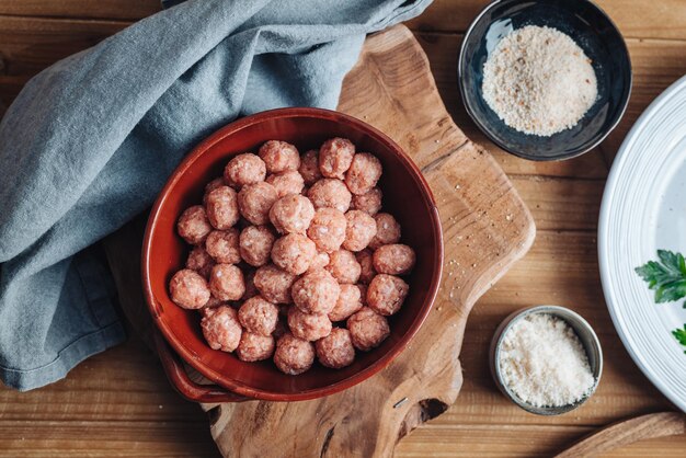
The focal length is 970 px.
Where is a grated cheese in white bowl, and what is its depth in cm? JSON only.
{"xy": [545, 362], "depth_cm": 66.8}
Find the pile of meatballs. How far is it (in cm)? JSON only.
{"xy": [294, 256], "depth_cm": 55.9}
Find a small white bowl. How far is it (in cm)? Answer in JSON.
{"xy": [580, 332], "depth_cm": 67.9}
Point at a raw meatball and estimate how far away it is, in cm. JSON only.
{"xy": [316, 292], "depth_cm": 55.9}
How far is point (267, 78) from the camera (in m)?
0.625
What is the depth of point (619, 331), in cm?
68.5
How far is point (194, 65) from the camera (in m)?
0.591
